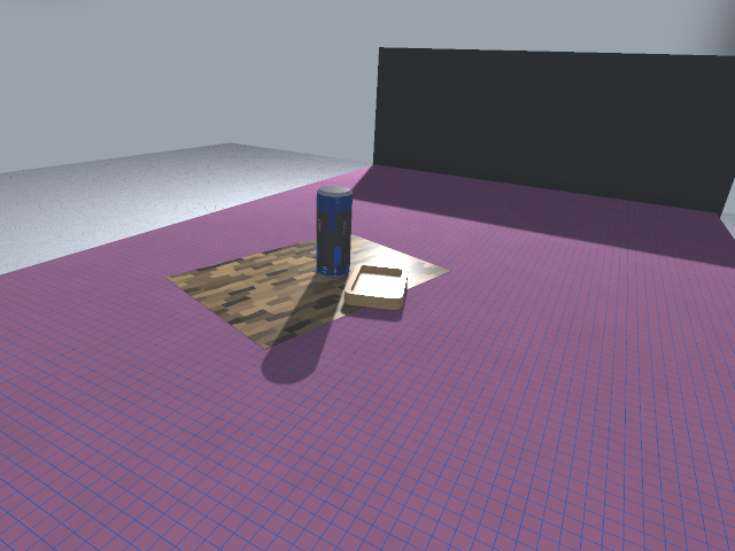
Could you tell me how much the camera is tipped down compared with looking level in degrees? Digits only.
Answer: 23
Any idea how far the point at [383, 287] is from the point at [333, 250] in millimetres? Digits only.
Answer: 94
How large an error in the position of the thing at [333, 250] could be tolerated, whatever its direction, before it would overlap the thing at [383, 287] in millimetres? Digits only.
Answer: 11
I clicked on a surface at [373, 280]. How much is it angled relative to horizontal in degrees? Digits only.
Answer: 0
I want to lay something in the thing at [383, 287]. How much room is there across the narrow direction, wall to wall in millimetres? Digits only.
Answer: 64
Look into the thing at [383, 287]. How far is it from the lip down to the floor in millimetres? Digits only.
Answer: 8
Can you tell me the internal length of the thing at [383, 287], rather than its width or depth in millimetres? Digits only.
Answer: 98
